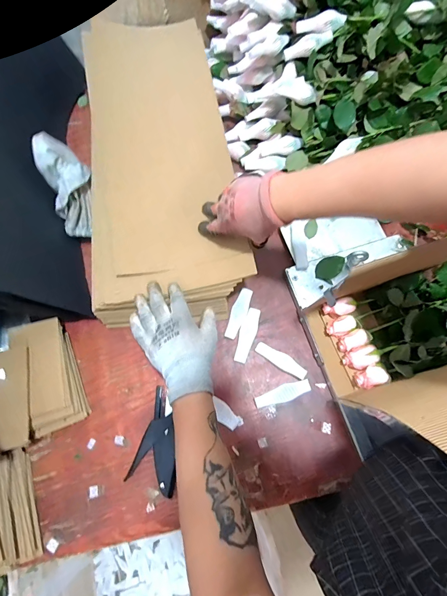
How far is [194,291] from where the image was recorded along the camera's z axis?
0.47 meters

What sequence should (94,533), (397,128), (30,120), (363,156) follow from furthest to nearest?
1. (30,120)
2. (397,128)
3. (94,533)
4. (363,156)

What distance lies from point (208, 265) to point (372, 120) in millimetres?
409

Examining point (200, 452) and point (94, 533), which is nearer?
point (200, 452)

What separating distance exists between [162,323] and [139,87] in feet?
1.65

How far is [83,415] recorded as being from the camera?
478mm

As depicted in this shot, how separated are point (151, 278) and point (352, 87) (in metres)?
0.49

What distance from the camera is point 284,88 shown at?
568 mm

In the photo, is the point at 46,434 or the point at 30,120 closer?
the point at 46,434

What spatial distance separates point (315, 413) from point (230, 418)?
0.451 feet

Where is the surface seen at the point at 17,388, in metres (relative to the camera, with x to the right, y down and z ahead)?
(-0.309, 0.135, 0.463)

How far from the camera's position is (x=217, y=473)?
0.33 metres

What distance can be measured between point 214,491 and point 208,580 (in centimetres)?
7.0

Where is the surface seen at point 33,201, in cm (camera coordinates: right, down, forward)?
(-32.3, -16.4, 52.4)

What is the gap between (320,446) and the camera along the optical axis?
18.87 inches

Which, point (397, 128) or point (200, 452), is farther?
point (397, 128)

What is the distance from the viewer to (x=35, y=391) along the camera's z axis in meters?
0.47

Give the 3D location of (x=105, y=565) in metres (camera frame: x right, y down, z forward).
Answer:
(-0.425, 0.965, 1.112)

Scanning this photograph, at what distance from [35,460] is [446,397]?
22.54 inches

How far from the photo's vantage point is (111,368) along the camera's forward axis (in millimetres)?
517

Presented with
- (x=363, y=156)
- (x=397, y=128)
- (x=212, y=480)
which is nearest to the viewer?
(x=363, y=156)

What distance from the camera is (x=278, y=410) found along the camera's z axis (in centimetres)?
49.6

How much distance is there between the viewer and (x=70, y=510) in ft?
1.53
